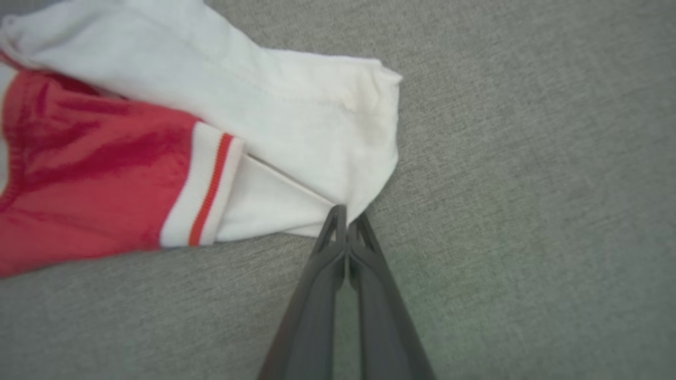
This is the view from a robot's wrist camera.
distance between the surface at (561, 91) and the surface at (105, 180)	18 cm.
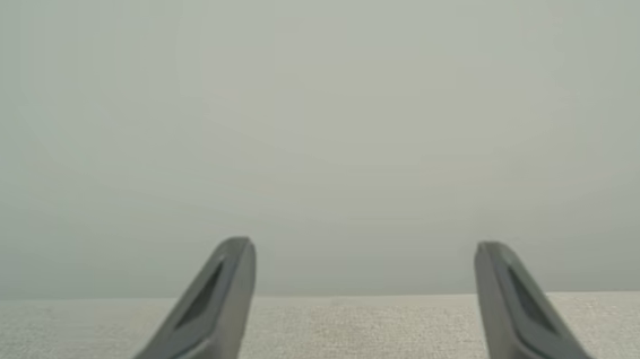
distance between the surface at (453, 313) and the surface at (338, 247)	26 cm.
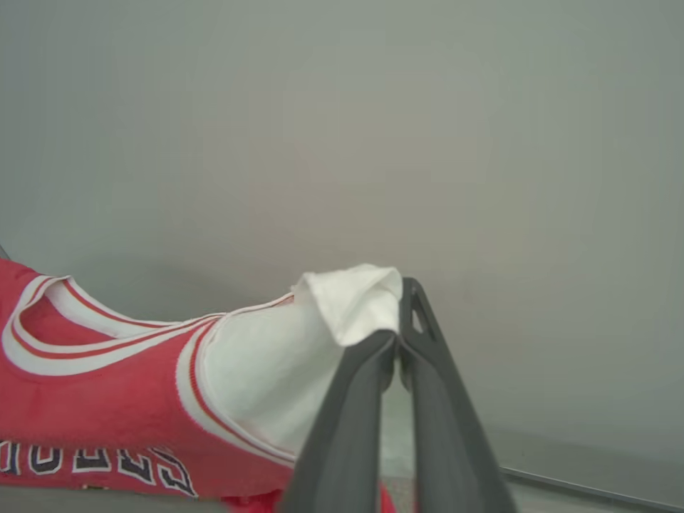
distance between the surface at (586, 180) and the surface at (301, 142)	23 cm.
